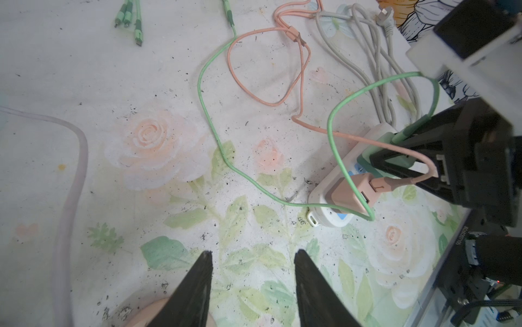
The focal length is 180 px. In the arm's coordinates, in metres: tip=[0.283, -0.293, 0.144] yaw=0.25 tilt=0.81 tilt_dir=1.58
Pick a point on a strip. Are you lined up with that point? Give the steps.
Strip: pixel (327, 215)
Where the gripper would land if it went straight down: (225, 240)
Gap right in the image ~ 0.122 m
Gap up in the image ~ 0.025 m
Image right, in the arm's axes = (cos(yaw), sin(yaw)) = (cos(0.25), sin(0.25)) = (0.969, 0.247)
Image up, in the arm's axes = (-sin(yaw), cos(yaw)) = (-0.247, 0.969)
Move = gap right * image right + gap up * image up = 0.122 * (0.969, 0.247) + 0.025 * (-0.247, 0.969) = (0.112, 0.054) m
New position = tip + move = (0.283, -0.293) + (0.112, 0.054) = (0.395, -0.239) m
Length of the move = sqrt(0.112**2 + 0.054**2) = 0.124 m
Lined up (within 0.02 m)? 0.124 >= 0.02, so no
